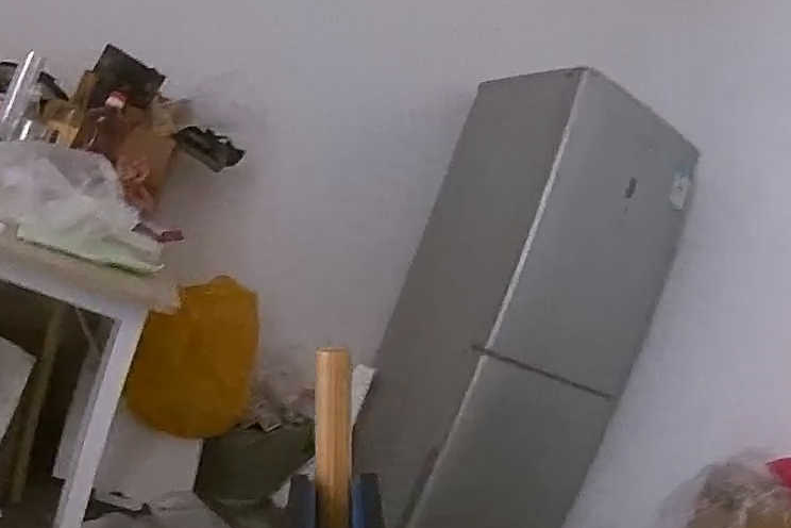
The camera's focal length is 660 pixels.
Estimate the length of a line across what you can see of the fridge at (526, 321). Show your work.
Real span ≈ 80.9 cm
Endpoints: (406, 275), (634, 363)
Span in the image = sqrt((634 - 406)^2 + (363 - 275)^2) = 244 px
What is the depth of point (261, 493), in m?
1.98
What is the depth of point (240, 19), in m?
1.90
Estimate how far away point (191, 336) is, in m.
1.62
